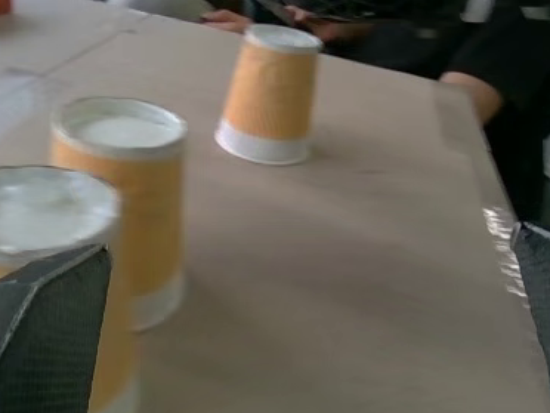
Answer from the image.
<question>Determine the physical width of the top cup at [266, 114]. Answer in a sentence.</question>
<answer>The physical width of the top cup at [266, 114] comes out to 0.058 m.</answer>
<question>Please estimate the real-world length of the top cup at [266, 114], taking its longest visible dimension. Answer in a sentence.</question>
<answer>The maximum extent of the top cup at [266, 114] is roughly 0.091 m.</answer>
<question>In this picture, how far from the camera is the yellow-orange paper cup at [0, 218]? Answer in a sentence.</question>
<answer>The range from the camera to the yellow-orange paper cup at [0, 218] is 0.171 m.</answer>
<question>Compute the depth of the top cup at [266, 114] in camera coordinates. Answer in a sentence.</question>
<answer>The distance from the camera to the top cup at [266, 114] is 0.396 m.</answer>
